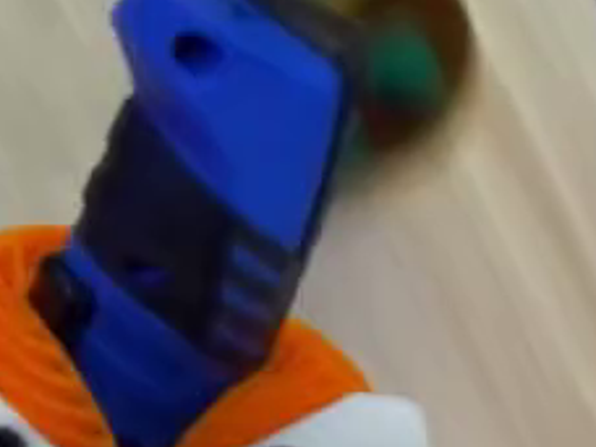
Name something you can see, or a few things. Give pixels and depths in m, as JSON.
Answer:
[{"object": "screwdriver", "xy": [202, 189], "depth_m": 0.144}]

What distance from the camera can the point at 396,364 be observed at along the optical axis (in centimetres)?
50.9

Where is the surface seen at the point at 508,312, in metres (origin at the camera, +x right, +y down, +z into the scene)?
(0.107, 0.047, 0.539)

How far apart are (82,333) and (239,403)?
0.029 metres

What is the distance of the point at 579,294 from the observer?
558 millimetres

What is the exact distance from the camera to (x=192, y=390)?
0.150m

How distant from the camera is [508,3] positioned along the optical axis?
0.583 meters

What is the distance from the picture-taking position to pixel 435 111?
0.446 m

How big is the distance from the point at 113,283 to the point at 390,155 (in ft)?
0.997

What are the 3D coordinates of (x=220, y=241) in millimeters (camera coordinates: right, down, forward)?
(-12, 3, 144)

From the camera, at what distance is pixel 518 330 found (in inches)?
21.24

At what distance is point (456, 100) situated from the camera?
0.439 m

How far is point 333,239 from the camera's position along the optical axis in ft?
1.675

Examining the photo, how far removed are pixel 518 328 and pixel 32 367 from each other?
430mm
